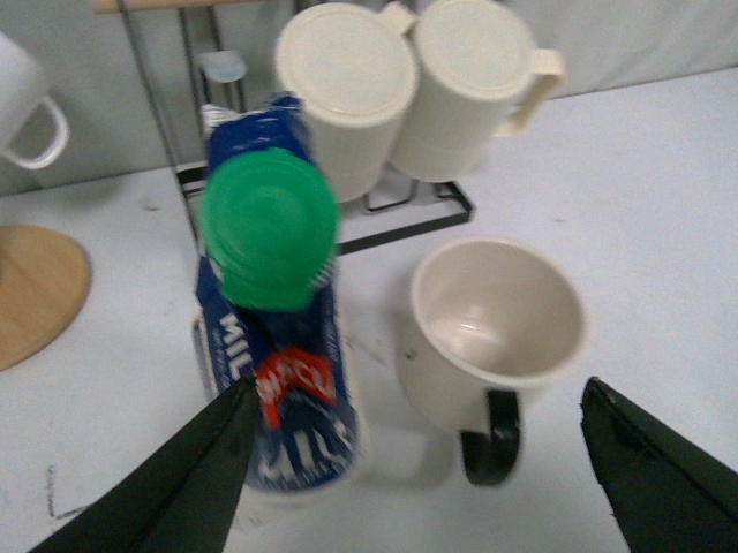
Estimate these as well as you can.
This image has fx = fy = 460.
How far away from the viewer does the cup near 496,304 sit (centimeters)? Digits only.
30.0

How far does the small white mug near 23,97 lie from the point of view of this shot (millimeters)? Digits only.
245

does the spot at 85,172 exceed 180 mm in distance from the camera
yes

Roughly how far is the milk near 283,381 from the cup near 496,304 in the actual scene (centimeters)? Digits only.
20.7

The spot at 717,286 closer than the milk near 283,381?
no

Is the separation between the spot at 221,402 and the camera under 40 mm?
no

